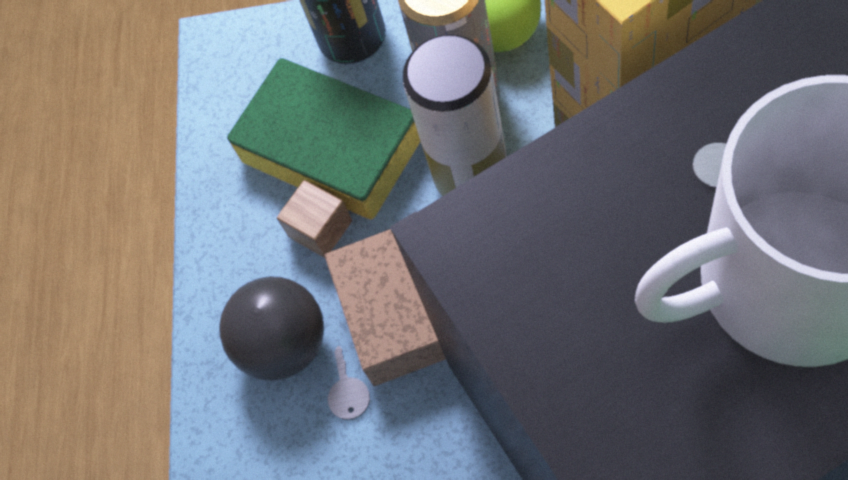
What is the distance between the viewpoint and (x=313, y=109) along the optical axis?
75.0 centimetres

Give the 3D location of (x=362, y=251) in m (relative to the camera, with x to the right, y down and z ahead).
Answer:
(-0.040, 0.007, 0.698)

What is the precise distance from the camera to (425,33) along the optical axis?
66.0 cm

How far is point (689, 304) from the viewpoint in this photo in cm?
43.6

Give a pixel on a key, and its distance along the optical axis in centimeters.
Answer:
(347,393), 69.5 centimeters

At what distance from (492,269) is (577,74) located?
0.17 meters

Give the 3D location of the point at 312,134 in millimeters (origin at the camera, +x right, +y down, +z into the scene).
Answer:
(-77, -73, 742)

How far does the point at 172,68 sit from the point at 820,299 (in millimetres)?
1760

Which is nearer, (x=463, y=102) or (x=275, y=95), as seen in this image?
(x=463, y=102)

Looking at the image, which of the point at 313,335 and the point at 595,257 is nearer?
the point at 595,257

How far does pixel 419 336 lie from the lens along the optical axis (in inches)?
26.30

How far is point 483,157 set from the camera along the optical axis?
0.68m

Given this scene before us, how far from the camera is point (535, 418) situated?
17.87 inches

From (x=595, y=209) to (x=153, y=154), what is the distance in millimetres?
1547

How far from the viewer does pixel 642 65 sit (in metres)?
0.57

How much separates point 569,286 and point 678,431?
3.08 inches

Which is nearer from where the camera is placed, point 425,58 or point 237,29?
point 425,58

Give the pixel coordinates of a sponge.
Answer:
(325, 136)

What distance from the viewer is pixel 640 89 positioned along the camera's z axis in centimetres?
51.2
